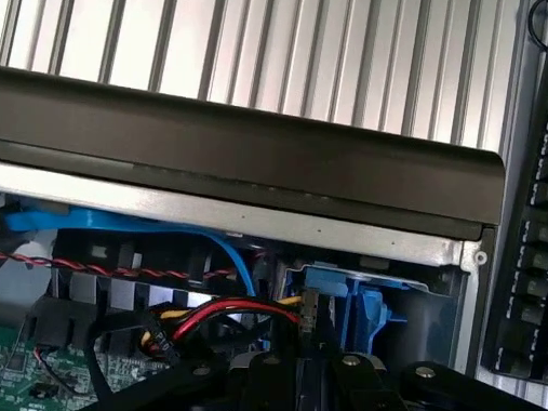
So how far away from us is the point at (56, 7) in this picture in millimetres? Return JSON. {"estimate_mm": 337}
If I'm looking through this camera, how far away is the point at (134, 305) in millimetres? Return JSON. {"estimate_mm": 227}
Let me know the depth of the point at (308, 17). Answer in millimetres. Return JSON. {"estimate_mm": 344}
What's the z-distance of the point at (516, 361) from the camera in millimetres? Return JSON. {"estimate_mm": 301}
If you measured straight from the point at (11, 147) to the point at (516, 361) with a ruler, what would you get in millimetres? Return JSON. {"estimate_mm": 335}
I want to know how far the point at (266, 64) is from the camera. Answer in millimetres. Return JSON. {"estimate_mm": 340}
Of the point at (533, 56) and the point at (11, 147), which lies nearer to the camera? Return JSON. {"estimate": "point at (11, 147)"}
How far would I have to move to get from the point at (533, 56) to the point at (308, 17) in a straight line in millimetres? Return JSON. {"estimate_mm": 185}
